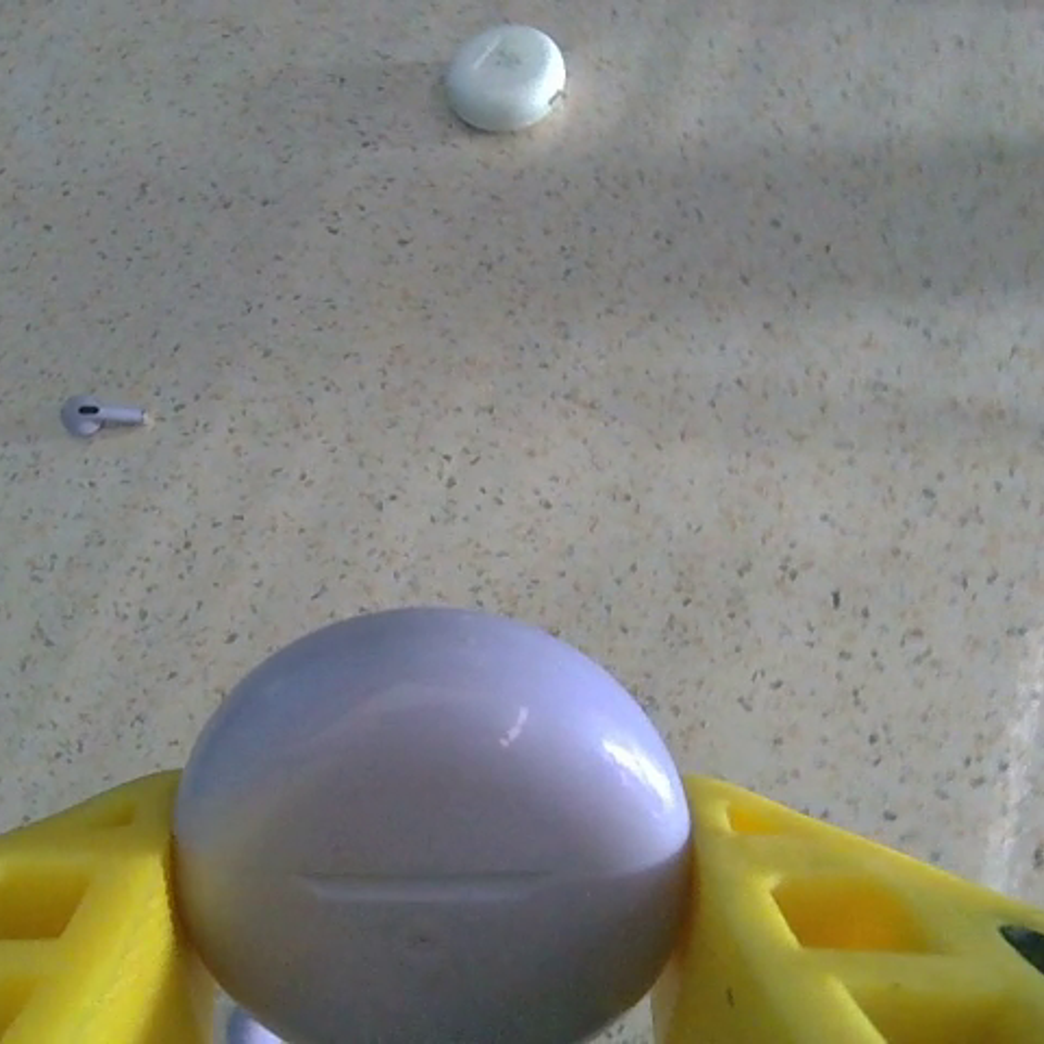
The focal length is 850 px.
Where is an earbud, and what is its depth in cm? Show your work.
Position in the image: (85, 414)
Edge pixels: (61, 416), (146, 416)
Size in the image = 146 − 61 = 85 px
Physical size ≈ 3.3 cm
Depth = focal length × physical size ÷ size in the image = 850 × 3.3 ÷ 85 = 33.0 cm
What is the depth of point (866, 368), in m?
0.29
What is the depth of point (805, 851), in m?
0.07
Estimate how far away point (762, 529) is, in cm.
27.6
